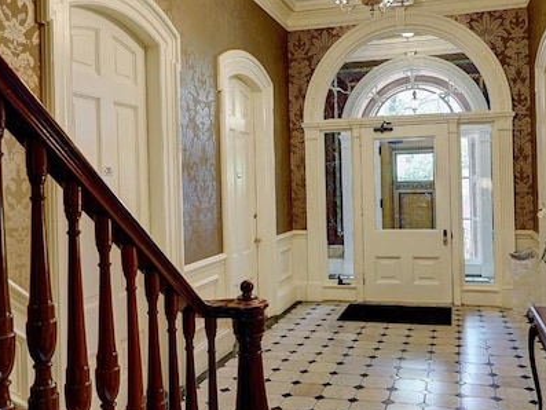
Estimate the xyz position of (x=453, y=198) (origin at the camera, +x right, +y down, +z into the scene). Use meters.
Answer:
(1.95, -0.07, 5.61)

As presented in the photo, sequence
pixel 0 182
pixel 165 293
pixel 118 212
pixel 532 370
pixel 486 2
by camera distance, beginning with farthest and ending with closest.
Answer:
1. pixel 486 2
2. pixel 532 370
3. pixel 165 293
4. pixel 118 212
5. pixel 0 182

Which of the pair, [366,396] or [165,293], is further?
[366,396]

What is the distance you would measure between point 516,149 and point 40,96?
4558 millimetres

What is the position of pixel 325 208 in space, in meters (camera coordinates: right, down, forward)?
(0.60, 0.04, 6.00)

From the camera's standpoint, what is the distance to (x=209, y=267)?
4074mm

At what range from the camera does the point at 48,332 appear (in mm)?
1243

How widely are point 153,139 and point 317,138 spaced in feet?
9.15

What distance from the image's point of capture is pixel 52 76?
8.18 ft

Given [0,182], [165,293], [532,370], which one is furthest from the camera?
[532,370]

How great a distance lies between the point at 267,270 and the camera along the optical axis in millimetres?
5368

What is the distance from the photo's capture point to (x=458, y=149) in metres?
5.57

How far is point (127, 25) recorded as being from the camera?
10.4 feet

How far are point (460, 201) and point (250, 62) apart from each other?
2.67 metres

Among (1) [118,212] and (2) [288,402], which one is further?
(2) [288,402]

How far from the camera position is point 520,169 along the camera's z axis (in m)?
5.30

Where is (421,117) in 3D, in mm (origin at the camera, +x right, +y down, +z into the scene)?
(1609, -946, 5593)

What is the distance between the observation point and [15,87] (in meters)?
1.14

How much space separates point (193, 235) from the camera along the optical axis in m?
3.85

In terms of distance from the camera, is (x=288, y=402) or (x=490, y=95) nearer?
(x=288, y=402)

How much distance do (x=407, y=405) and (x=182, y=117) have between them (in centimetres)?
236

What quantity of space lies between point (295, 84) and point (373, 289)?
97.9 inches

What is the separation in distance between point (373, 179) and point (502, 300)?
1.85 metres
